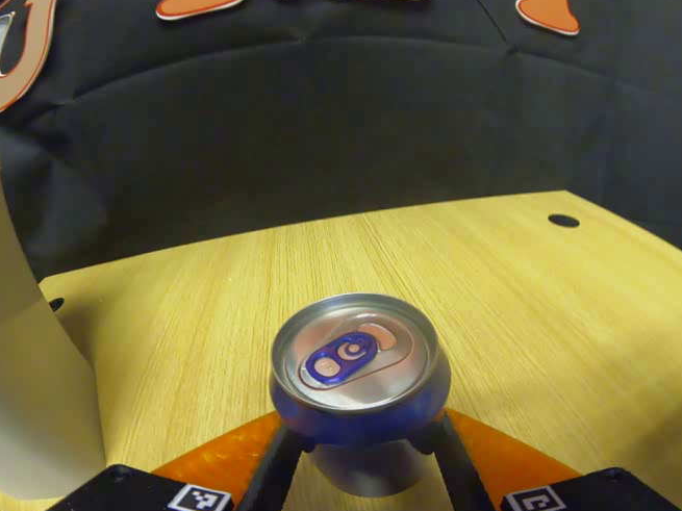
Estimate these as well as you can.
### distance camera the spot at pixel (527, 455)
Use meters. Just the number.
0.08

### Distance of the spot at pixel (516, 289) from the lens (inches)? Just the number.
13

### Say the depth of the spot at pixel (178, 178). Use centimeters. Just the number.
50

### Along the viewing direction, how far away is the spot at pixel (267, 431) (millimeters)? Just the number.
117

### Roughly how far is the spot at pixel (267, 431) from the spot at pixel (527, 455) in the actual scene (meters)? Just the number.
0.10

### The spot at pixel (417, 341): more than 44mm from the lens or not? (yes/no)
Yes

